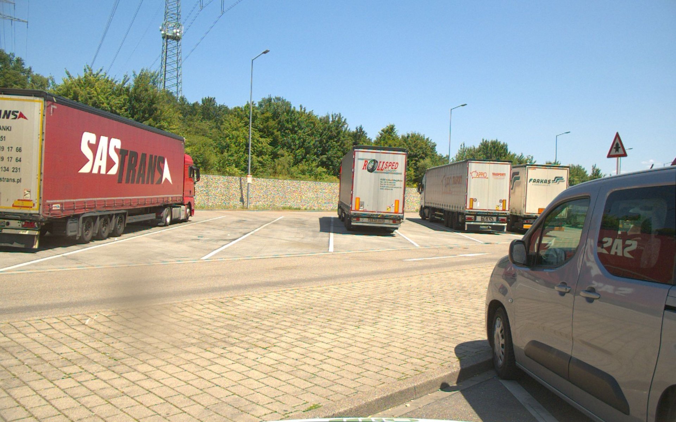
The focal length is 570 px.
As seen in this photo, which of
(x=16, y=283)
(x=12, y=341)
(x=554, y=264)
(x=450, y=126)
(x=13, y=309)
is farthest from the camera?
(x=450, y=126)

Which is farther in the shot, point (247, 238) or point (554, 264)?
point (247, 238)

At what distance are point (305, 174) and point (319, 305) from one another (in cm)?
4933

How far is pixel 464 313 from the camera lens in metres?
7.68

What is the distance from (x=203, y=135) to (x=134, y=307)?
153 ft

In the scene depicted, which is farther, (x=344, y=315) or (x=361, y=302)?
(x=361, y=302)

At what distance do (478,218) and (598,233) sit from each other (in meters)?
29.4

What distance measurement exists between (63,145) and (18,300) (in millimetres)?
7603

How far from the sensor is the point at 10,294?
9154 millimetres

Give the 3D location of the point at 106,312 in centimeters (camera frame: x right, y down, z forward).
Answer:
(-286, 121, 684)

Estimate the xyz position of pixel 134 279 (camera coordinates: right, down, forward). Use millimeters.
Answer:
(-4052, 1325, 11013)

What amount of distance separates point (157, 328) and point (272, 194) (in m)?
44.6

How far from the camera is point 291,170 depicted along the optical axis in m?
55.5

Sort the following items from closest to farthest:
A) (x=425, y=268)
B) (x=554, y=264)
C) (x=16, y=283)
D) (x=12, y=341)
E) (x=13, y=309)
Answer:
(x=554, y=264)
(x=12, y=341)
(x=13, y=309)
(x=16, y=283)
(x=425, y=268)

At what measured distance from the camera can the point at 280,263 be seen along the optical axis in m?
14.5

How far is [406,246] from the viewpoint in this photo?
72.4 feet

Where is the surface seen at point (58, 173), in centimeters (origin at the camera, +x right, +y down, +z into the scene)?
(-775, -89, 1546)

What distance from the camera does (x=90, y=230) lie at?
17831 millimetres

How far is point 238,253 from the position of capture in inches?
676

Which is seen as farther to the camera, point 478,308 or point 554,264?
point 478,308

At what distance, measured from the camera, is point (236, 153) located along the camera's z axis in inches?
2016

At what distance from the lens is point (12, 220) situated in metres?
16.1

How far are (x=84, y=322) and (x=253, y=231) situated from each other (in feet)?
61.9
